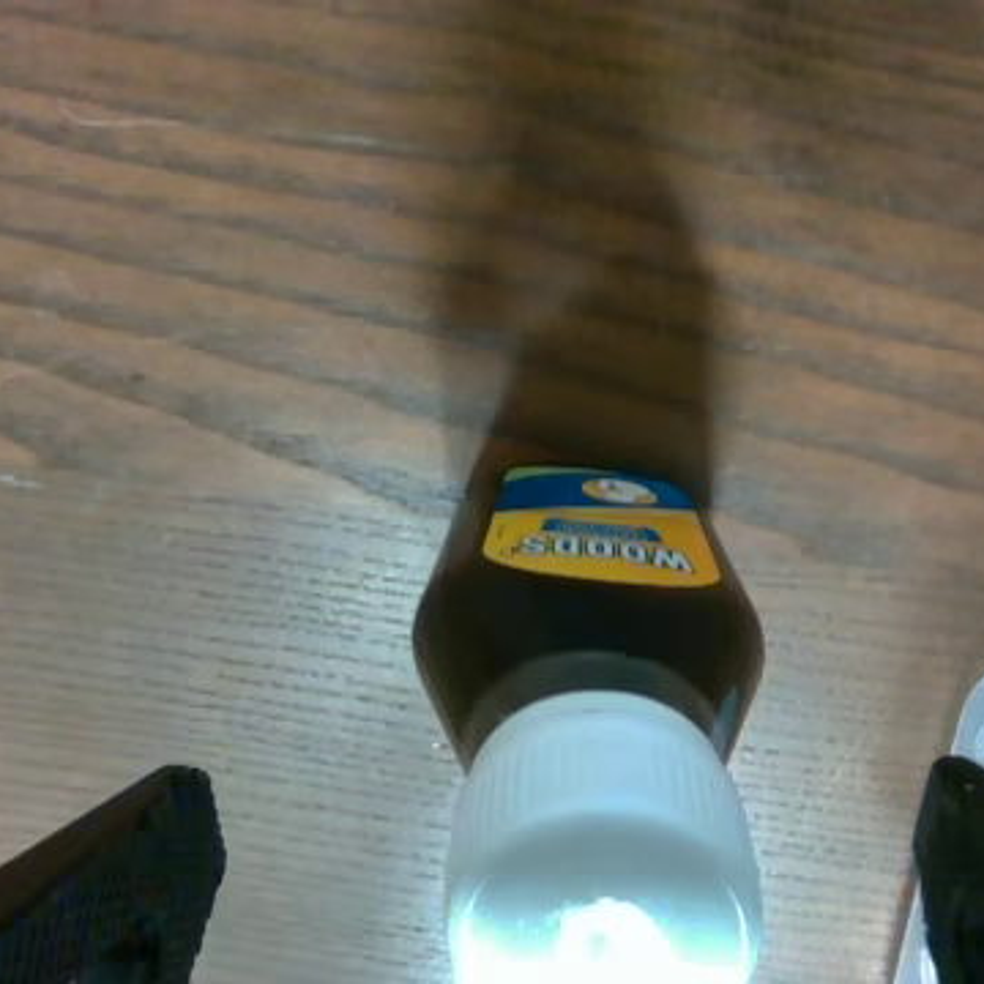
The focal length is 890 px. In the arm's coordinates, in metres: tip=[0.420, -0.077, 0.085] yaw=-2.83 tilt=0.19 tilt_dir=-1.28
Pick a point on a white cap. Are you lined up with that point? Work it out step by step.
White cap: pixel (602, 862)
Spot straight below the gripper: (536, 808)
Error right in the picture: about 0.006 m
Error up in the picture: about 0.008 m, ignoring height (the point only appears below the landing spot because of the viewpoint)
Picture right, in the arm's axes = (cos(yaw), sin(yaw)) = (cos(-2.83), sin(-2.83)) = (-0.952, -0.307)
Picture up, in the arm's axes = (-sin(yaw), cos(yaw)) = (0.307, -0.952)
Move = error right * picture right + error up * picture up = 0.006 * (-0.952, -0.307) + 0.008 * (0.307, -0.952) = (-0.003, -0.009) m
Goal = tip + move = (0.420, -0.077) + (-0.003, -0.009) = (0.417, -0.086) m
Distance to move = sqrt((-0.003)^2 + (-0.009)^2) = 0.009 m
Lined up (within 0.02 m)? 0.009 < 0.02, so yes
